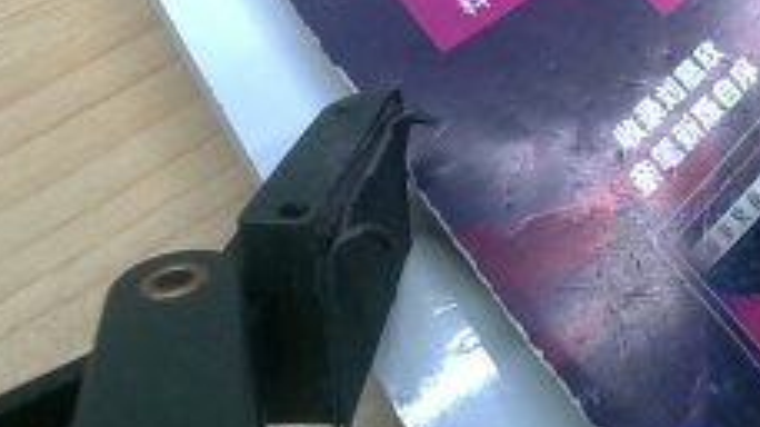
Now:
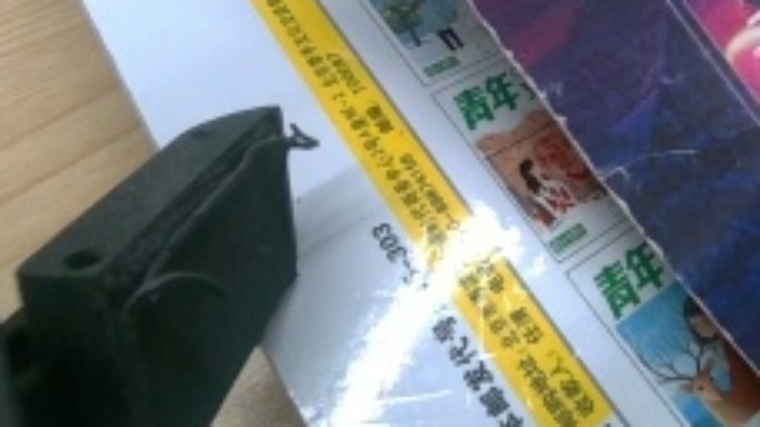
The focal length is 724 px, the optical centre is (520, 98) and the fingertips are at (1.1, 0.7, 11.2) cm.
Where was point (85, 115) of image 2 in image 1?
[129, 50]
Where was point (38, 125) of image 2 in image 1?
[88, 58]
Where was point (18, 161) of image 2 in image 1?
[71, 90]
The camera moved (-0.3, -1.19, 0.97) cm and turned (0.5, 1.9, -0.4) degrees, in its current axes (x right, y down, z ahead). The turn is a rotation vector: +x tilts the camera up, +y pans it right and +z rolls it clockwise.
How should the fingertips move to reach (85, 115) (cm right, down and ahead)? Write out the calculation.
In image 1: (129, 50)
Lens distortion: small
Without the rotation = (129, 50) rotated by (-0.5, -1.9, 0.4) degrees = (98, 53)
Shift in y = 53 - 115 = -62 px
Pixels from centre = 53 - 98 = -45 px
Depth = (focal length * move down - pixels from centre * move ahead) / shift = (724 * (-1.19) - (-45) * 0.97) / (-62) = (-861.56 - (-43.65)) / (-62) = -817.91 / (-62) = 13.2 cm
Right of the camera = (x - centre x) * depth / focal length = (85 - 520) * 13.2 / 724 = -7.9 cm
Down from the camera = (y - centre y) * depth / focal length = (115 - 98) * 13.2 / 724 = 0.3 cm
Offset = (right, down, depth) - fingertips = (-7.9, 0.3, 13.2) - (1.1, 0.7, 11.2) = (-9.0, -0.4, 2.0) cm
Between the fingers? no
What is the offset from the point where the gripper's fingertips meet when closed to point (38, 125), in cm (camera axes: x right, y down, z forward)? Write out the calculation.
In image 1: (88, 58)
Lens distortion: small
Without the rotation = (88, 58) rotated by (-0.5, -1.9, 0.4) degrees = (55, 60)
Shift in y = 60 - 125 = -65 px
Pixels from centre = 60 - 98 = -38 px
Depth = (focal length * move down - pixels from centre * move ahead) / shift = (724 * (-1.19) - (-38) * 0.97) / (-65) = (-861.56 - (-36.86)) / (-65) = -824.7 / (-65) = 12.7 cm
Right of the camera = (x - centre x) * depth / focal length = (38 - 520) * 12.7 / 724 = -8.5 cm
Down from the camera = (y - centre y) * depth / focal length = (125 - 98) * 12.7 / 724 = 0.5 cm
Offset = (right, down, depth) - fingertips = (-8.5, 0.5, 12.7) - (1.1, 0.7, 11.2) = (-9.6, -0.2, 1.5) cm
Between the fingers? no
